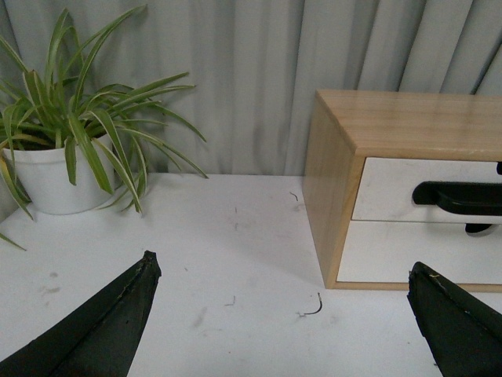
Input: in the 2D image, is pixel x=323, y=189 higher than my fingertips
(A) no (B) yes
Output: (B)
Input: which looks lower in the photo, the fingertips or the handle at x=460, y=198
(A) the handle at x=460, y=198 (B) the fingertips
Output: (B)
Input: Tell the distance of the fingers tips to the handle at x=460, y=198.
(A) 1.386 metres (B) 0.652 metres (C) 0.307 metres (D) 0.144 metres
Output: (C)
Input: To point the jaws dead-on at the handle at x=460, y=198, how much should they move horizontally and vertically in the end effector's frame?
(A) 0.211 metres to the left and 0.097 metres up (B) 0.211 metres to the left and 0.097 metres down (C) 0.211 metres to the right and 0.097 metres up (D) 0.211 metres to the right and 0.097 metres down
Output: (D)
